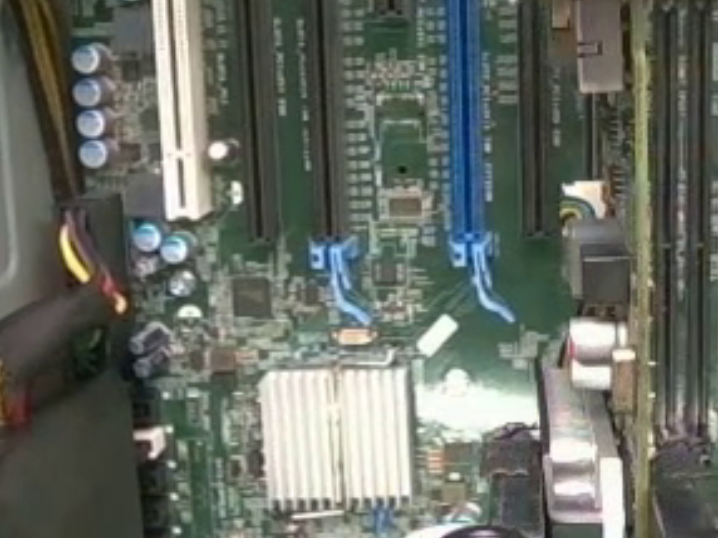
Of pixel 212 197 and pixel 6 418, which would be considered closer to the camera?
pixel 6 418

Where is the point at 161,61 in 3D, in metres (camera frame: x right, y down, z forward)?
(-0.054, -0.058, 0.285)

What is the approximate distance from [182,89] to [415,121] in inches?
2.61

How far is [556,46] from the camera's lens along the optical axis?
27.8cm

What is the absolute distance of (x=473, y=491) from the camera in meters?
0.318

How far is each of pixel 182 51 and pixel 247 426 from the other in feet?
0.381

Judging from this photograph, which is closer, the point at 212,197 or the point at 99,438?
the point at 99,438

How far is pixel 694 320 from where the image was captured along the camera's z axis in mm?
290

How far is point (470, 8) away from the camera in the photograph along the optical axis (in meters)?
0.279

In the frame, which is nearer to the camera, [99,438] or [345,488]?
[99,438]

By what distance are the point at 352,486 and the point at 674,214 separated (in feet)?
0.417

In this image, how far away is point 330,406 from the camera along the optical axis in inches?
12.12

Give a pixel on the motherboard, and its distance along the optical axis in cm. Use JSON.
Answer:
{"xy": [360, 137], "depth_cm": 29.5}

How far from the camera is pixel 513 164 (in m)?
0.289

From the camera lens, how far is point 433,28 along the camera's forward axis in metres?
0.285

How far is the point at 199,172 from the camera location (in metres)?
0.294

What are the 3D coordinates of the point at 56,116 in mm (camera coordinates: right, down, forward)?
(-86, -44, 299)

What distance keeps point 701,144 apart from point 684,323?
0.178 feet
